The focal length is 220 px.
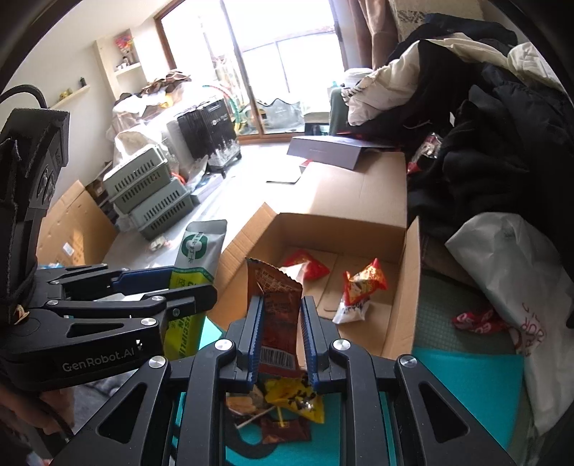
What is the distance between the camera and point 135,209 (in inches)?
45.98

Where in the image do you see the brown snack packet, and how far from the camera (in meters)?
[274,305], 0.113 meters

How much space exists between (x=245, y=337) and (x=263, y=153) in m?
2.015

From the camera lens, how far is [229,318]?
320mm

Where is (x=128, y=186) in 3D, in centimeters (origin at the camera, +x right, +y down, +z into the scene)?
(-95.4, -36.0, 108.6)

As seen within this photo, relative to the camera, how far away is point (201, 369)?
6.1 centimetres

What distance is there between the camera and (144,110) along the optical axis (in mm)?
1462

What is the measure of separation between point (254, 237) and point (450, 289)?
0.356 metres

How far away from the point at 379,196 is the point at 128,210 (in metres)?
1.408

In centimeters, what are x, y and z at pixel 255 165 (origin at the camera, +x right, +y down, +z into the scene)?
(-22.9, -66.9, 176.0)

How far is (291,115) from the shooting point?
87.74 inches

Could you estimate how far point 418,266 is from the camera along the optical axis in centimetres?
21.8

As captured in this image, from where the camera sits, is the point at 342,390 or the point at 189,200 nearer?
the point at 342,390

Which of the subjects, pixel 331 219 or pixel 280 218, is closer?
pixel 331 219

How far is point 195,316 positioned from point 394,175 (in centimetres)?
42.4

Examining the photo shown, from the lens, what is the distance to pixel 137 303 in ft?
0.285

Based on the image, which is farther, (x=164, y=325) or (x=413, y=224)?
(x=413, y=224)

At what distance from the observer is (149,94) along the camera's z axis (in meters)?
1.530

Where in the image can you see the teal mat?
(466, 373)
